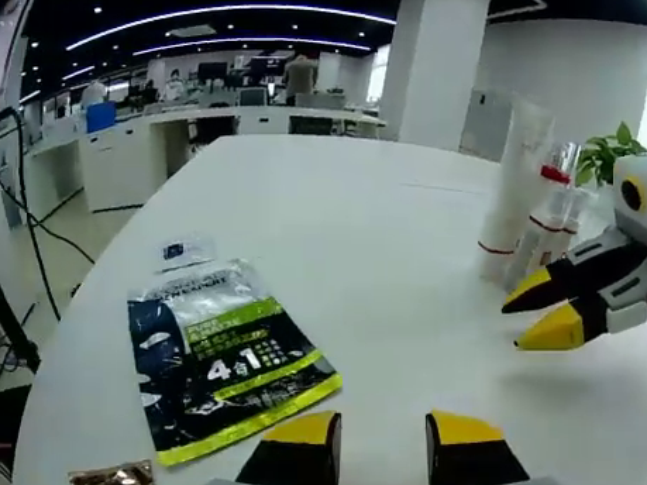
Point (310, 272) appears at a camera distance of 0.26 meters.
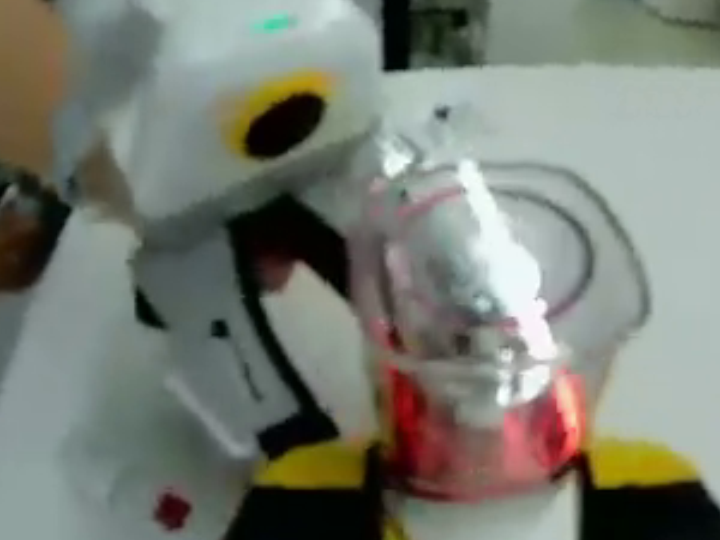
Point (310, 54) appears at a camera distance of 0.11 meters.
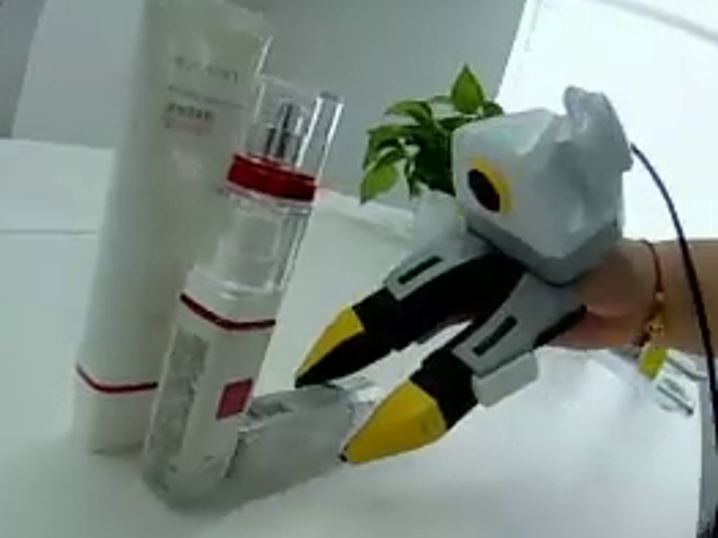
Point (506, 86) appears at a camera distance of 2.41 meters.
